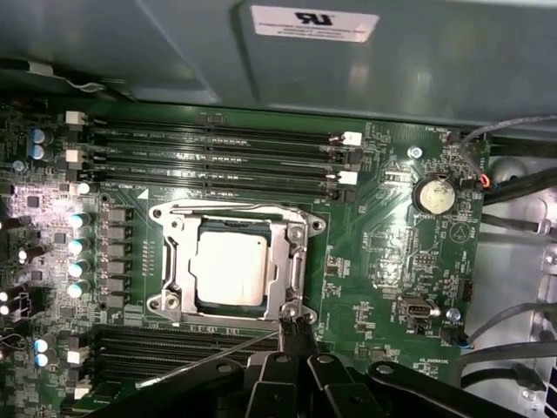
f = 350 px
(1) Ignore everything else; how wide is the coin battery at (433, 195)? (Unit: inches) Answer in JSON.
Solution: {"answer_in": 0.9}
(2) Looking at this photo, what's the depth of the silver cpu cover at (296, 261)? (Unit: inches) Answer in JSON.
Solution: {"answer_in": 7.8}
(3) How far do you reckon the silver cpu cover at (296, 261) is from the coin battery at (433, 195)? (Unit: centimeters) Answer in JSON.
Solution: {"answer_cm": 8.7}
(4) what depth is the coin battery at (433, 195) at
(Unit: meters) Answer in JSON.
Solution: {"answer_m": 0.195}
